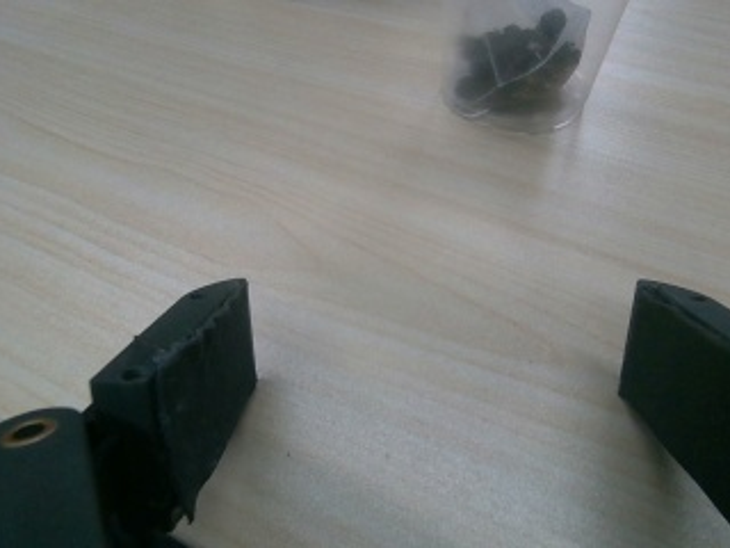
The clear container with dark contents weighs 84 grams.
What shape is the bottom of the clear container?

The bottom of the clear container is round.

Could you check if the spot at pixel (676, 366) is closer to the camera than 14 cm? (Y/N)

Y

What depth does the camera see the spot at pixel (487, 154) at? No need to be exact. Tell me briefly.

15 cm, roughly.

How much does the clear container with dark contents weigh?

It weighs 84 grams.

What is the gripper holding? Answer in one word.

Nothing

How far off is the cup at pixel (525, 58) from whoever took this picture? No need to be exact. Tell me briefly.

That's 14 cm.

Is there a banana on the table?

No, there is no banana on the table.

